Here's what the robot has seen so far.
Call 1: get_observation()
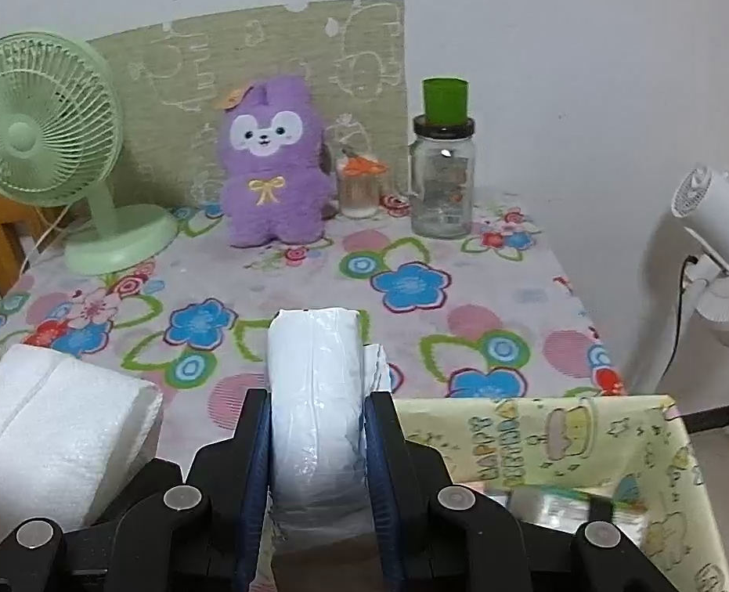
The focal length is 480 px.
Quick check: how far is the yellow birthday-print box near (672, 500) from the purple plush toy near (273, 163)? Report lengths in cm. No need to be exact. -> 52 centimetres
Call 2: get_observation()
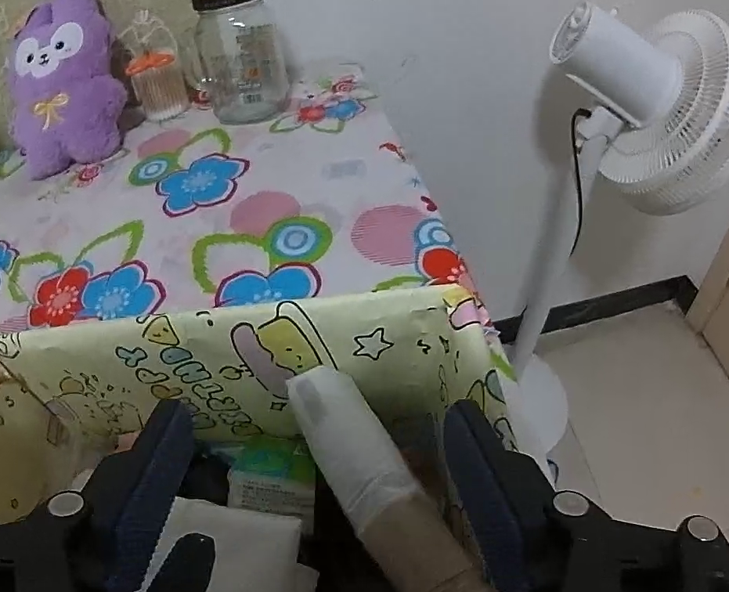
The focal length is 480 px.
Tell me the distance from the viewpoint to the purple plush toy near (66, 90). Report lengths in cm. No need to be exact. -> 40 centimetres
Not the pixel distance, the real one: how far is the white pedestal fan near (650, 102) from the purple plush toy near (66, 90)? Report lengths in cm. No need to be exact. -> 66 centimetres
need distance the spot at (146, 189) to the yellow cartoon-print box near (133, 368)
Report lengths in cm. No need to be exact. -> 29 centimetres
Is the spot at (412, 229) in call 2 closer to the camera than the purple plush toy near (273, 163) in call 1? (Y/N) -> Y
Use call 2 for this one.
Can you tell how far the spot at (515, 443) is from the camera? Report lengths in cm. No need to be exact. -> 12 centimetres
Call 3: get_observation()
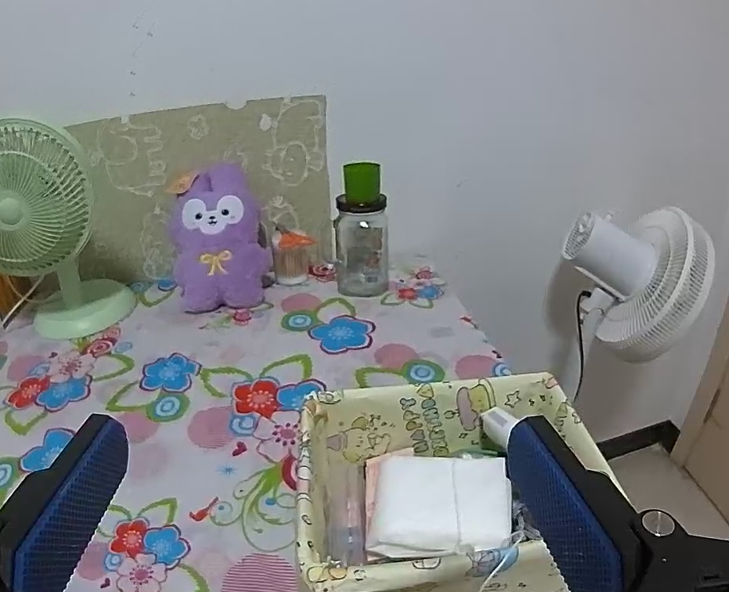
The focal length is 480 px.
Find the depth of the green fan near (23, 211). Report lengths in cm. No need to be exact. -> 47 centimetres
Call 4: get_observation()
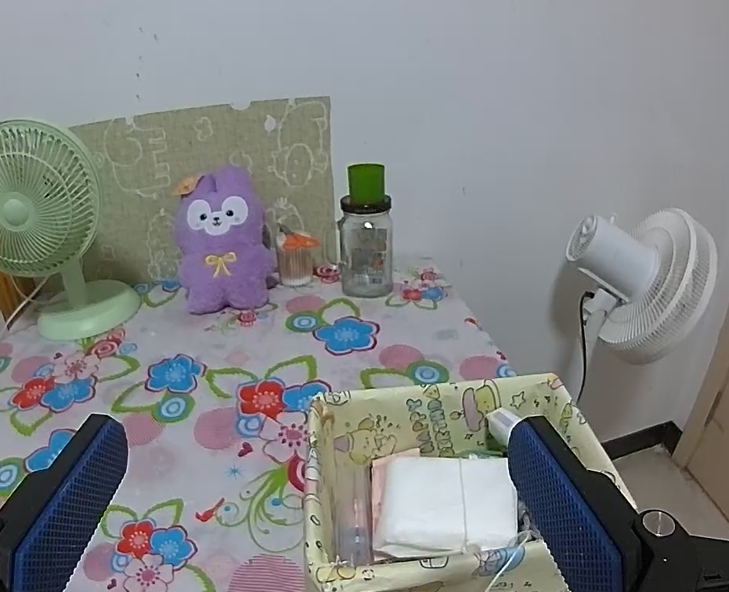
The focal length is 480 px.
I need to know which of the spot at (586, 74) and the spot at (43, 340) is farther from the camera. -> the spot at (586, 74)
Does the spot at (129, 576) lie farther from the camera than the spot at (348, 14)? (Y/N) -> N
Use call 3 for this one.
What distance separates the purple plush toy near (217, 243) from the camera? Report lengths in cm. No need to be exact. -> 66 centimetres
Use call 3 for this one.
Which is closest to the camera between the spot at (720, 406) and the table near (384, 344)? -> the table near (384, 344)
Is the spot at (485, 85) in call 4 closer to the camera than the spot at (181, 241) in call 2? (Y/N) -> N
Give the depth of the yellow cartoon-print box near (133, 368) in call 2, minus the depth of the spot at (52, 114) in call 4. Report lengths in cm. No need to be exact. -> -47 centimetres
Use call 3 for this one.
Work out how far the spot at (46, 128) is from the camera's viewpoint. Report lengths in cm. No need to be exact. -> 46 centimetres
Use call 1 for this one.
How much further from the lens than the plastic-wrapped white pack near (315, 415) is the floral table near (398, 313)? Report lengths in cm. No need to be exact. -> 36 centimetres
